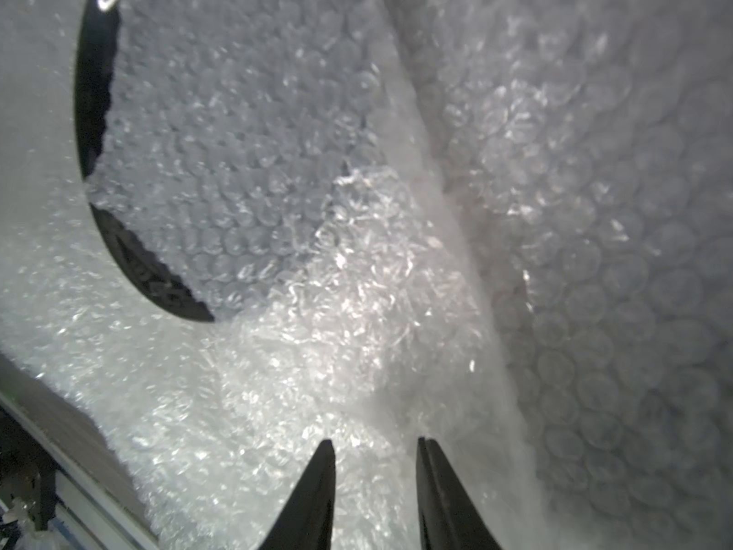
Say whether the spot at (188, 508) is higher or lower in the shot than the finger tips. lower
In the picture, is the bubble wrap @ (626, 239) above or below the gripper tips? above
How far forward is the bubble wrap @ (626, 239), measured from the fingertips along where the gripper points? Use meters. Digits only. 0.009
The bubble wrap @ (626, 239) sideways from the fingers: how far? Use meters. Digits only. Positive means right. 0.057
